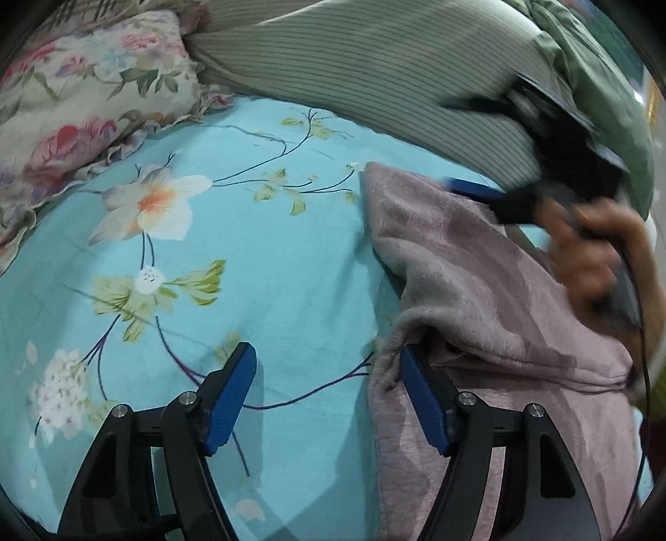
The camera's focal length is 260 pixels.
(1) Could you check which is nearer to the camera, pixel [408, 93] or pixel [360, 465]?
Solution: pixel [360, 465]
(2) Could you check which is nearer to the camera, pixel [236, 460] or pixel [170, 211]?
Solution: pixel [236, 460]
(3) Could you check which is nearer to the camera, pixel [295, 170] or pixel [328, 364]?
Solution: pixel [328, 364]
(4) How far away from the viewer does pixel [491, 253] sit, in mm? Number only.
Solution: 183
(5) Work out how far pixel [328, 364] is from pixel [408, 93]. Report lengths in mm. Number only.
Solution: 371
